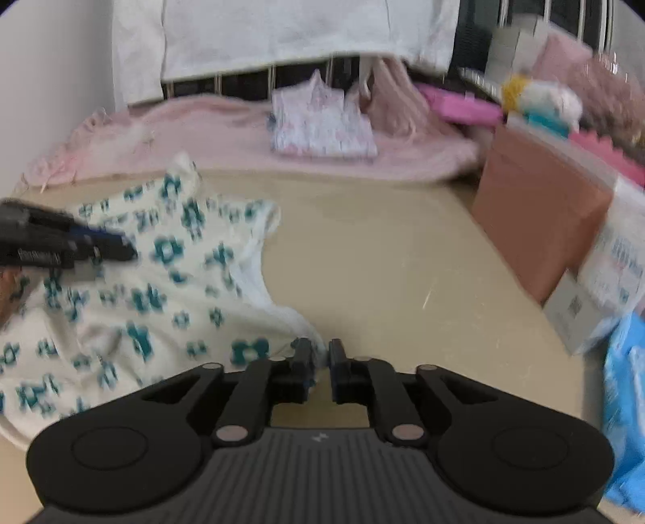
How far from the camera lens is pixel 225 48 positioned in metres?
0.475

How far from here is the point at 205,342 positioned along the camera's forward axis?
0.587 feet

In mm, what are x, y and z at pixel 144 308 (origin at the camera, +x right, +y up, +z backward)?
(-131, -23, -192)

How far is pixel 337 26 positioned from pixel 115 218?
0.502 metres

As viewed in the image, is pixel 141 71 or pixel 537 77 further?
pixel 141 71

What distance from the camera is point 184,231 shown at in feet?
0.876

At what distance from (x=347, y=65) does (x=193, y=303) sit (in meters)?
0.601

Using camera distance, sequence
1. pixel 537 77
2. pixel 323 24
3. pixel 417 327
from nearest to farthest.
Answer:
1. pixel 417 327
2. pixel 537 77
3. pixel 323 24

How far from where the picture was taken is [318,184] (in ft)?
1.239

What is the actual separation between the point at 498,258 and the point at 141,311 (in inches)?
13.42

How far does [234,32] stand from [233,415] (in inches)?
27.08

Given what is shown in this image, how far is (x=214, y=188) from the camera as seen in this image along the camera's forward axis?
351mm

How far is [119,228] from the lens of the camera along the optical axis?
0.268m

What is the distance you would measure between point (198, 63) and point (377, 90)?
1.278 feet

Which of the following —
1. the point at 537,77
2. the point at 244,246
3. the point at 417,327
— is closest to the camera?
the point at 417,327

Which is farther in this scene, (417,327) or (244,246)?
(244,246)

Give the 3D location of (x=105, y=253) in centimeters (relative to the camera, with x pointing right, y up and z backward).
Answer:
(-17.9, 1.9, -19.9)

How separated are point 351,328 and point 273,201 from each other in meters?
0.192

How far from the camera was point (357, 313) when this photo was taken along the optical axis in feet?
0.716

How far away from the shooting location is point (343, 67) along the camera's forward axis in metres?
0.550

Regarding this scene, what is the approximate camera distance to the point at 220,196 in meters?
0.330

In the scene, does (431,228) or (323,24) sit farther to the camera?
(323,24)

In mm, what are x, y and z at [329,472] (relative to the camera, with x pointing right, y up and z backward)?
(1, -36, -47)
